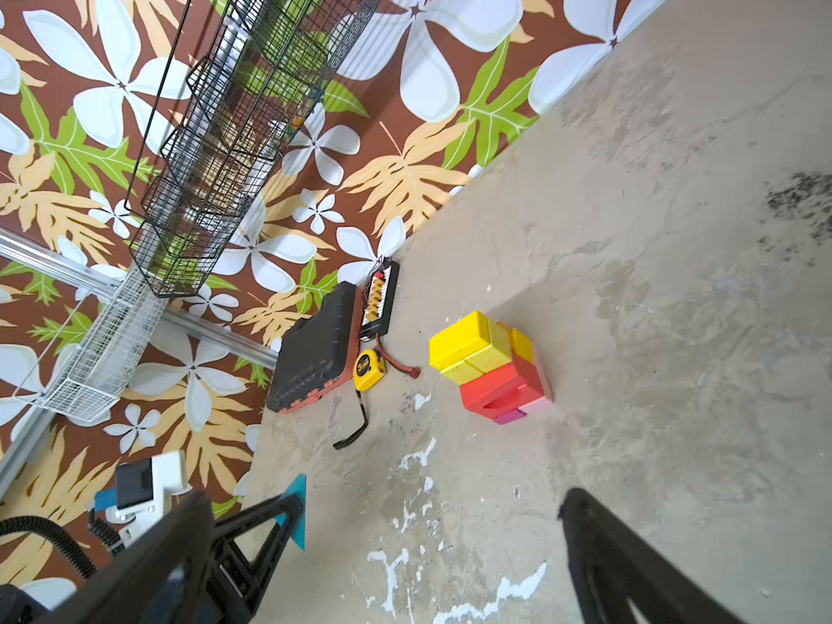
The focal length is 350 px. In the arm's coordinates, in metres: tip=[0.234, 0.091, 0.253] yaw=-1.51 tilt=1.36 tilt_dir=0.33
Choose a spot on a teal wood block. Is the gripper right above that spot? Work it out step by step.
Teal wood block: pixel (301, 529)
Going straight down, the gripper lands at: (694, 594)
Offset right in the image ≈ -0.238 m
Offset up in the image ≈ 0.058 m
Image right, in the arm's axes = (cos(yaw), sin(yaw)) = (cos(-1.51), sin(-1.51)) = (0.061, -0.998)
Image up, in the arm's axes = (-sin(yaw), cos(yaw)) = (0.998, 0.061)
Move = offset right × image right + offset up × image up = -0.238 × (0.061, -0.998) + 0.058 × (0.998, 0.061) = (0.043, 0.241) m
Target = tip + move = (0.234, 0.091) + (0.043, 0.241) = (0.277, 0.332) m
Distance to move = √(0.043² + 0.241²) = 0.245 m
Lined up (within 0.02 m)? 0.245 ≥ 0.02, so no
